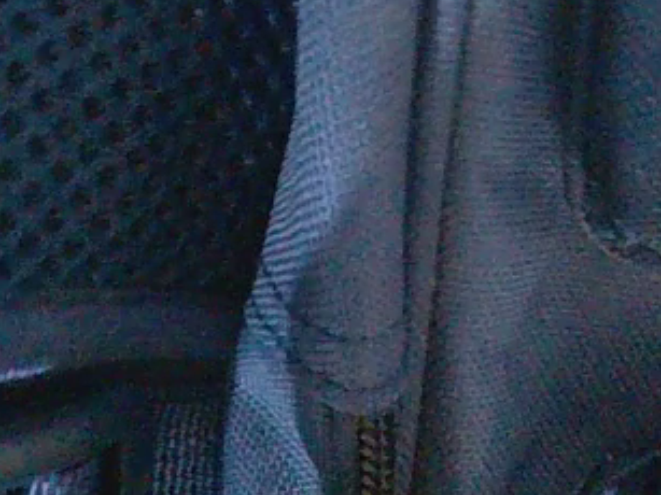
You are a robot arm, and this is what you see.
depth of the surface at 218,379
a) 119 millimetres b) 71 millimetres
a
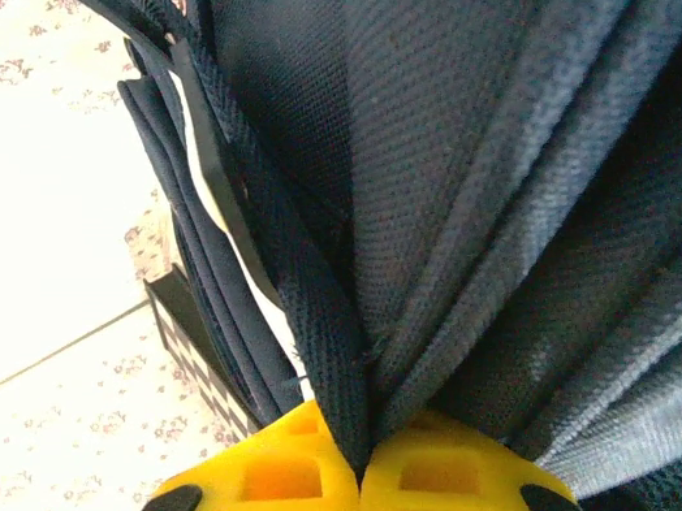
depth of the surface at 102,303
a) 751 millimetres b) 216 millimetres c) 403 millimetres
a
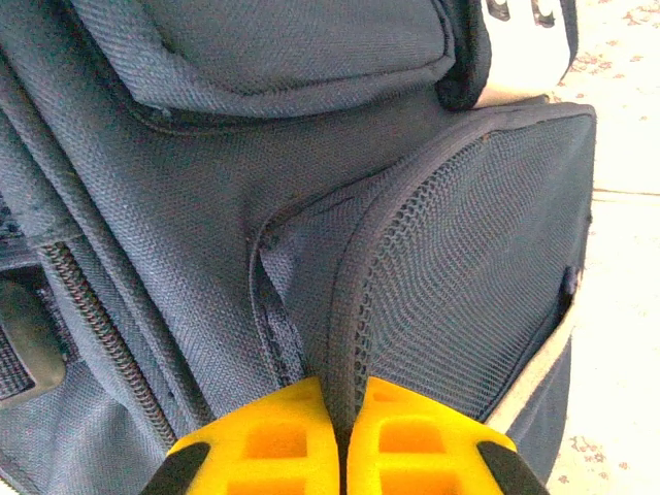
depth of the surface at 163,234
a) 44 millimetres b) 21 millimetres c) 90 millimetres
c
